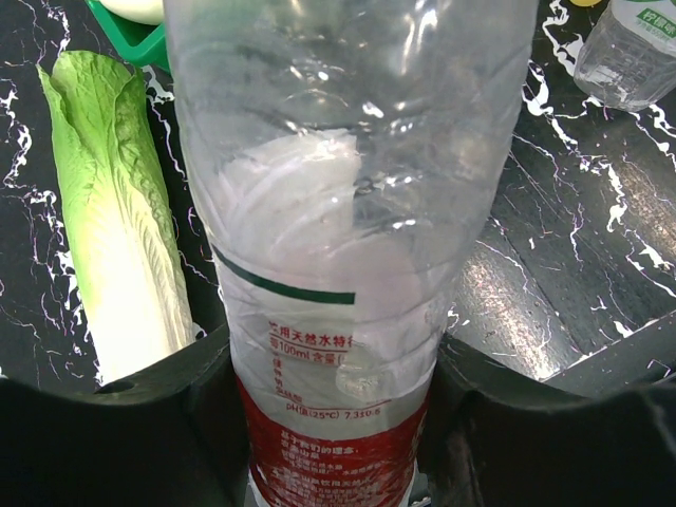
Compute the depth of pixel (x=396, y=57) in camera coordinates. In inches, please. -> 2.3 in.
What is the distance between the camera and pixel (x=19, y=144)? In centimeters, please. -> 42.3 cm.
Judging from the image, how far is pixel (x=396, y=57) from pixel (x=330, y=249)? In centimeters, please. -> 2.9 cm.
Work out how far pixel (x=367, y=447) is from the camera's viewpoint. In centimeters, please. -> 8.2 cm.
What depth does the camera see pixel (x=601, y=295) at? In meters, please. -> 0.297 m.
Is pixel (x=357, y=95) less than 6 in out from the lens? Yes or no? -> Yes.
